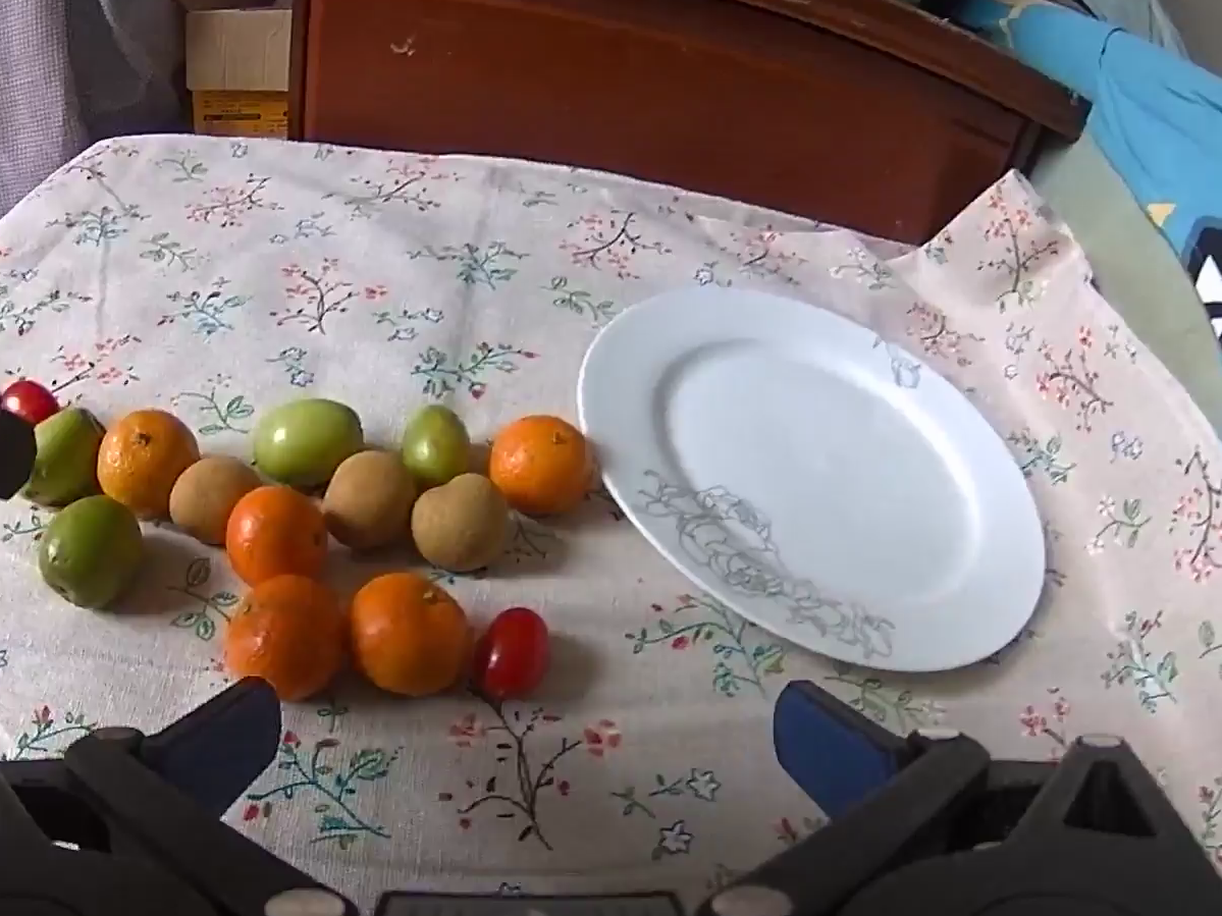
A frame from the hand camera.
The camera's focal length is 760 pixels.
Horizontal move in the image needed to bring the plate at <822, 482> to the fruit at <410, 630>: left.
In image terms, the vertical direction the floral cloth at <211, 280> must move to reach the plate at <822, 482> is down.
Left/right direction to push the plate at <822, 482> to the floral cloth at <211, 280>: left.
